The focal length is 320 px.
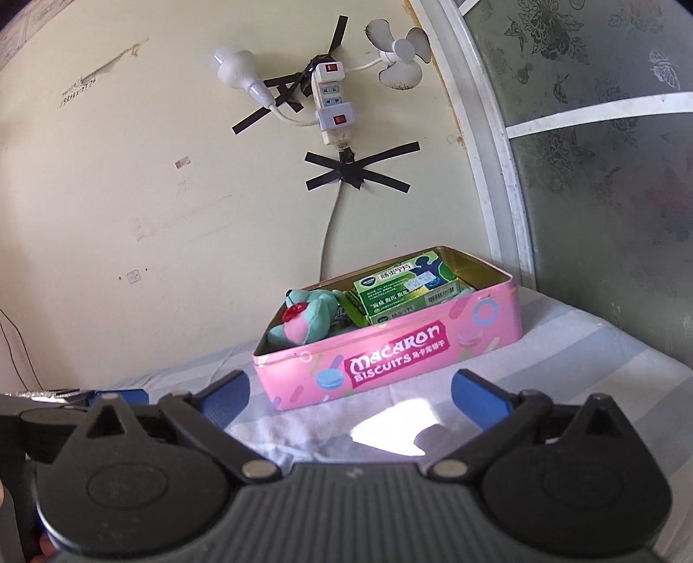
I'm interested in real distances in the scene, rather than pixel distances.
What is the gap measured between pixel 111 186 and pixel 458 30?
30.33 inches

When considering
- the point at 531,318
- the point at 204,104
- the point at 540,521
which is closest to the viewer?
the point at 540,521

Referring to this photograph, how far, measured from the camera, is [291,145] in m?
0.539

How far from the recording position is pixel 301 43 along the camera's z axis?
1.582ft

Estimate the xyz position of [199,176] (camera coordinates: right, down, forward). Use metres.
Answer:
(-0.288, -0.225, 0.527)

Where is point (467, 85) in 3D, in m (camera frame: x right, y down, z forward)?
(0.229, -0.415, 0.505)

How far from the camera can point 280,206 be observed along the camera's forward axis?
56.7 cm

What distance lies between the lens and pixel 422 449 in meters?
0.226

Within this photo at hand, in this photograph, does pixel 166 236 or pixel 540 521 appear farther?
pixel 166 236

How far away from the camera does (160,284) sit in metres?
0.567

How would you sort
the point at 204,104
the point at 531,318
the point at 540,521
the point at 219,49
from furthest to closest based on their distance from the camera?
the point at 204,104
the point at 219,49
the point at 531,318
the point at 540,521

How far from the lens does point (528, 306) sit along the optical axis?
0.374 metres

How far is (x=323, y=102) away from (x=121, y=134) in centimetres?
42.4

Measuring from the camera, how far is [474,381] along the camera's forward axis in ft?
0.372

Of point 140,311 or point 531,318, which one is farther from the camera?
point 140,311

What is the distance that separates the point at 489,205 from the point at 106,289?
827 mm

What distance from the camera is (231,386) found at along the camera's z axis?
0.365 ft

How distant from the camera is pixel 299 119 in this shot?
52.8 cm

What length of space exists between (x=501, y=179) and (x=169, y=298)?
0.713 meters

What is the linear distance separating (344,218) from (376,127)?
0.190 meters

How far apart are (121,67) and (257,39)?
31.7cm

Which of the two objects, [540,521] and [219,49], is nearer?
[540,521]

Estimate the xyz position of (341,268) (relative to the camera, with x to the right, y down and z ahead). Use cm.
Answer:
(-2.1, -5.2, 61.5)
